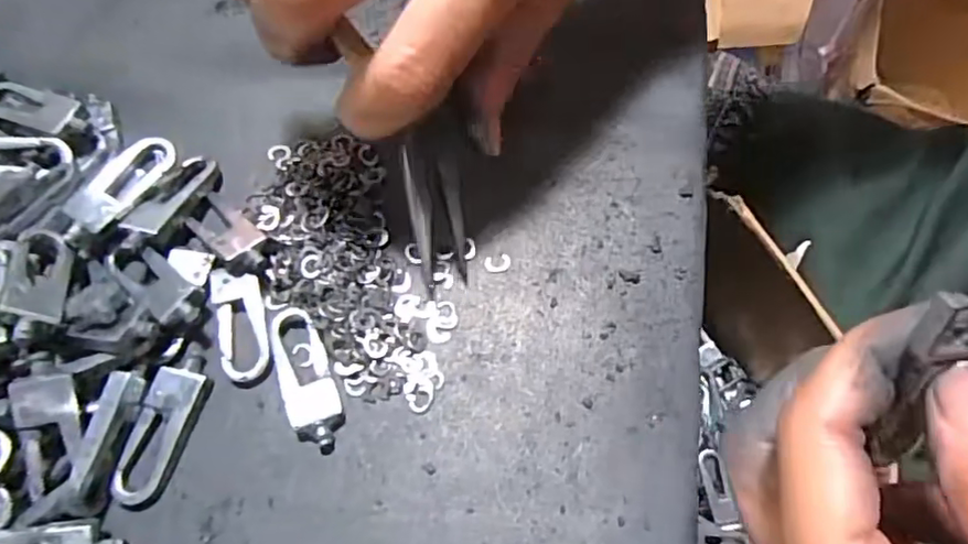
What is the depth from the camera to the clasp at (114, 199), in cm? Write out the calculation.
Opposite edges: (79, 225), (169, 140)
Physical span parallel to the image plane ≈ 4.0 cm
Span in pixels = √((169 - 79)² + (225 - 140)²) = 124 px
Focal length ≈ 640 px
Depth = focal length · physical span / span in pixels = 640 · 4.0 / 124 = 20.6 cm
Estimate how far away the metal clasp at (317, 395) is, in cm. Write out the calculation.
Opposite edges: (283, 308), (330, 454)
Physical span parallel to the image plane ≈ 4.6 cm
Span in pixels = √((330 - 283)² + (454 - 308)²) = 153 px
Depth = focal length · physical span / span in pixels = 640 · 4.6 / 153 = 19.2 cm
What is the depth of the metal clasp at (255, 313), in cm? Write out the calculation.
Opposite edges: (225, 269), (246, 384)
Physical span parallel to the image plane ≈ 3.6 cm
Span in pixels = √((246 - 225)² + (384 - 269)²) = 117 px
Depth = focal length · physical span / span in pixels = 640 · 3.6 / 117 = 19.7 cm
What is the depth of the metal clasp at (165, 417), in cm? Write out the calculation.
Opposite edges: (189, 369), (124, 507)
Physical span parallel to the image plane ≈ 4.4 cm
Span in pixels = √((189 - 124)² + (507 - 369)²) = 153 px
Depth = focal length · physical span / span in pixels = 640 · 4.4 / 153 = 18.4 cm
